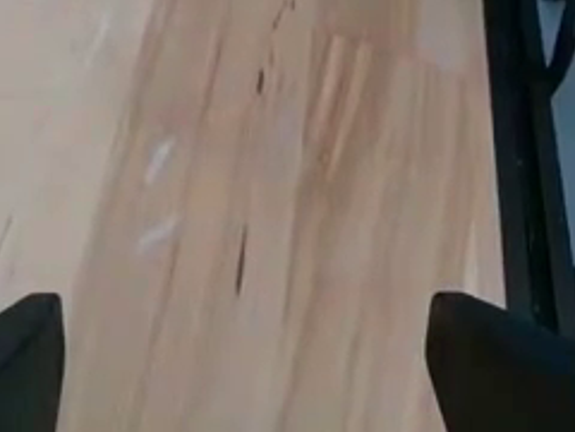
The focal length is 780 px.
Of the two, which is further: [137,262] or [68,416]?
[137,262]

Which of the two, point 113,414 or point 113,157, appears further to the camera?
point 113,157

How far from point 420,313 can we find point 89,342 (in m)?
0.07

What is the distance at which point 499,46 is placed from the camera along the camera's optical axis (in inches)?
9.53

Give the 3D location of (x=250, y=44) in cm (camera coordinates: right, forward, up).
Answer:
(-1.0, 19.9, 4.4)

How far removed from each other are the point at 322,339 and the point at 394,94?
0.08 meters

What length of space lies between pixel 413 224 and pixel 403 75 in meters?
0.05

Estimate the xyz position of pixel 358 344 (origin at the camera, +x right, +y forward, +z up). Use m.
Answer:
(0.014, 0.168, -0.027)

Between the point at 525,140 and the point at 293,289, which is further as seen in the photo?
the point at 525,140

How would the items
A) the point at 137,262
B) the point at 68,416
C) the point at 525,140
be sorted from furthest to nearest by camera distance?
the point at 525,140
the point at 137,262
the point at 68,416

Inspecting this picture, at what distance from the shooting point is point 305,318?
0.17 m

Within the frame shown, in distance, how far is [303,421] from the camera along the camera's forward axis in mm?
154

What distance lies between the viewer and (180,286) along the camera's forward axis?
15.8cm

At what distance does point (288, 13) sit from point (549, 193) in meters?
0.09

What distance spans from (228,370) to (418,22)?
0.12 metres

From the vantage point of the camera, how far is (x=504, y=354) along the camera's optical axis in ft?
0.29

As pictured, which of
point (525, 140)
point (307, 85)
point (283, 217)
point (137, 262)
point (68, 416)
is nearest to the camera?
point (68, 416)

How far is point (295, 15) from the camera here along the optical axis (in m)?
0.21

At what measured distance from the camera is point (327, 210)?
18.3 centimetres

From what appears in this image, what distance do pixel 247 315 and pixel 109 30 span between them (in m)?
0.08

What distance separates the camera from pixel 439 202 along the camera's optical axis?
0.20 m

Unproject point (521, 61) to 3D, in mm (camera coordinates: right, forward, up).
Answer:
(68, 244, 46)

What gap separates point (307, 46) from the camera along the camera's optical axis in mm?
207
